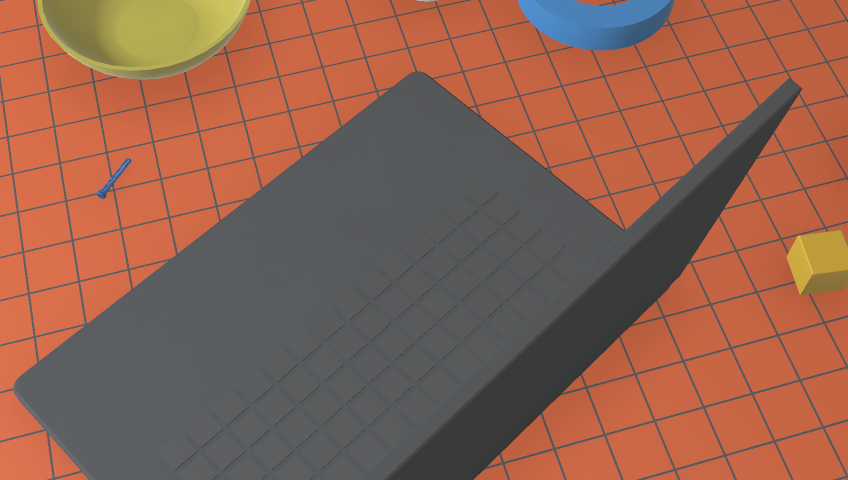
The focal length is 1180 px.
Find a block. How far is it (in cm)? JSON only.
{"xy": [819, 262], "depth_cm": 71.1}
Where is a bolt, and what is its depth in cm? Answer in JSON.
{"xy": [113, 179], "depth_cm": 76.8}
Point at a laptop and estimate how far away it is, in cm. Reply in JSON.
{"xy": [375, 307], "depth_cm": 71.2}
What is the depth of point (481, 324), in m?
0.71
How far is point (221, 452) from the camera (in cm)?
66.3
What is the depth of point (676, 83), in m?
0.81
